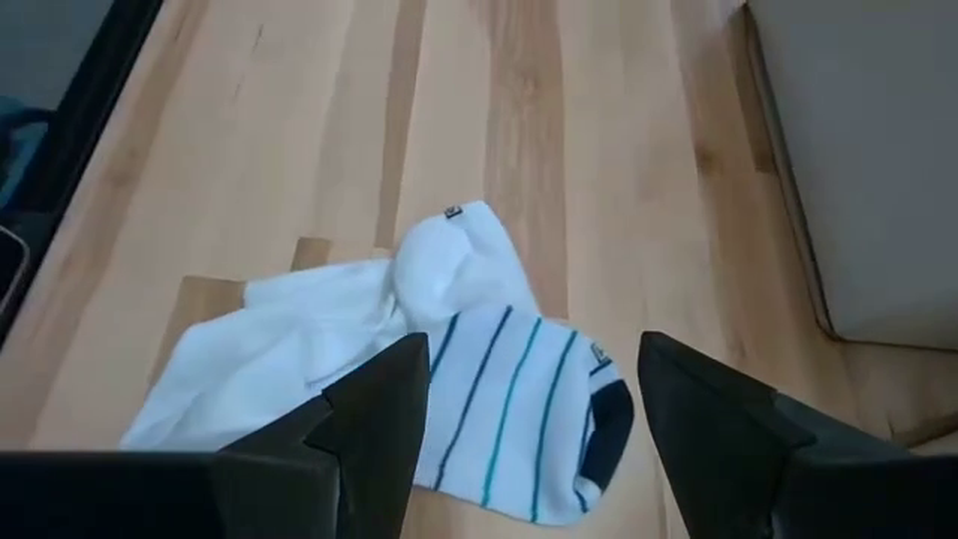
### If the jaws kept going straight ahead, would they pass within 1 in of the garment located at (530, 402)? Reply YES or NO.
NO

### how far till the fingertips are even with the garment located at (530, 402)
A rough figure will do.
Close to 8 cm.

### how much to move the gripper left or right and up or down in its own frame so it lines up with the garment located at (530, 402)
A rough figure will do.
It's 1 cm right and 7 cm down.

